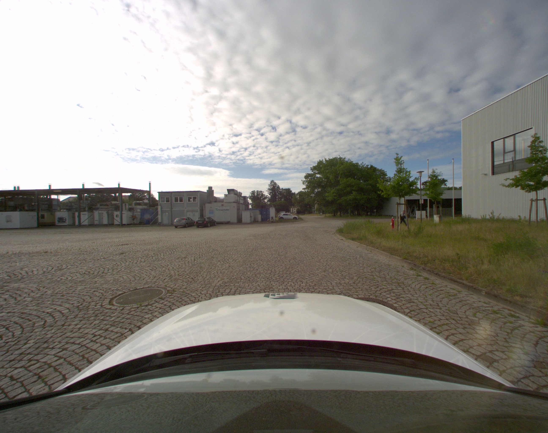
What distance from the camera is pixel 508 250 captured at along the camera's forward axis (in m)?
6.20

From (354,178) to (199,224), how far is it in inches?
1631

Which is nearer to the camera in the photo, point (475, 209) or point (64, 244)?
point (64, 244)

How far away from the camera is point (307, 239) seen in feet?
42.9

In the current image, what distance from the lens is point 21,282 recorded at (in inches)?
187

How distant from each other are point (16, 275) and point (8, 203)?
62.4 meters

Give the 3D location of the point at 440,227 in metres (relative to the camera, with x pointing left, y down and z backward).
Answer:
(-11.20, 0.86, -14.12)

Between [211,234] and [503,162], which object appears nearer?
[211,234]

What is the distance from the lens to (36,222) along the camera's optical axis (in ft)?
122

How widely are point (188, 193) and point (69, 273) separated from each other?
32457 millimetres

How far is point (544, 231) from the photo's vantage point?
1027cm

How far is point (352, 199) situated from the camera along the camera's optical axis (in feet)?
147

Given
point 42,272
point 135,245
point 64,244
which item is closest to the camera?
point 42,272

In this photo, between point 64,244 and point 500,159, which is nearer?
point 64,244

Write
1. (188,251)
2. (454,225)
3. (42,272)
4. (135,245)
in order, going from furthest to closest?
(454,225)
(135,245)
(188,251)
(42,272)

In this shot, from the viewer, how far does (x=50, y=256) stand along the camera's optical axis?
26.7ft

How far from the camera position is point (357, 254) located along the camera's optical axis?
7945mm

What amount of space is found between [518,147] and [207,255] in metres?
35.2

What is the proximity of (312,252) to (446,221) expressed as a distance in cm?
1744

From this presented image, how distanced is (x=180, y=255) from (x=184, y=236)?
22.3 ft

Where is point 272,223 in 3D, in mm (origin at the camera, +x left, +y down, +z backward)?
(903, 1357, -36079)

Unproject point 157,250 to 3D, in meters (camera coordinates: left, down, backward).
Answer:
(5.26, 1.52, -8.96)

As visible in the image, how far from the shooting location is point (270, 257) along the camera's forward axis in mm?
7380
